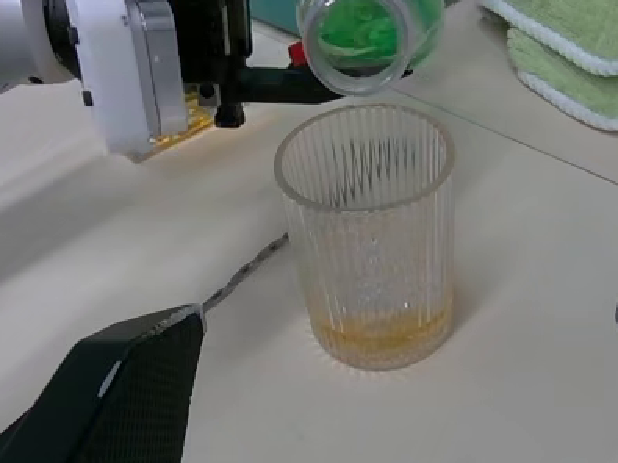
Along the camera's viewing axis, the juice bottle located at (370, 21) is 0.239 meters out.
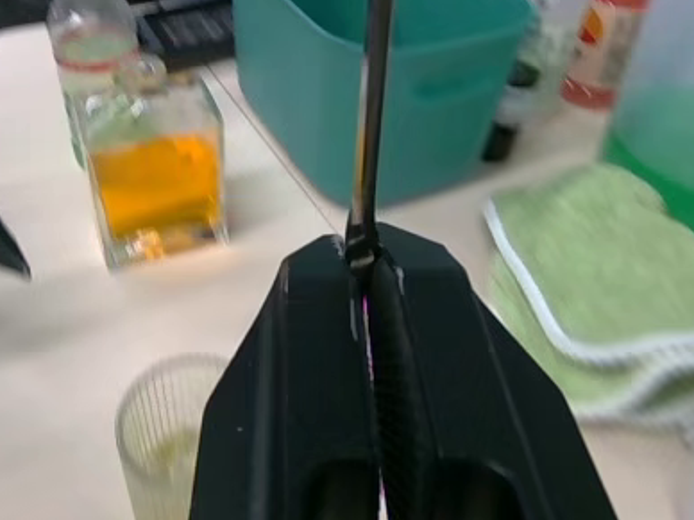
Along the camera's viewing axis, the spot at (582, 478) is 0.065 meters out.
